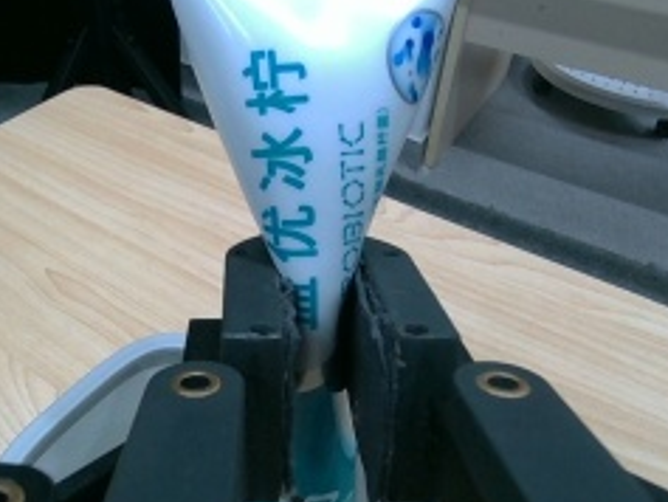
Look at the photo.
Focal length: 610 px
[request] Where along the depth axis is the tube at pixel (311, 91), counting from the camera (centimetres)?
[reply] 7.6 cm
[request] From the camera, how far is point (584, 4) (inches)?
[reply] 46.6 in
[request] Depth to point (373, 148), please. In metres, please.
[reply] 0.082 m
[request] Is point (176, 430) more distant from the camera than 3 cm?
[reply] yes
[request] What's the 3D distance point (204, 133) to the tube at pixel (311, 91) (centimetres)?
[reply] 40.6 cm
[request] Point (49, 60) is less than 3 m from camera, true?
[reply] yes
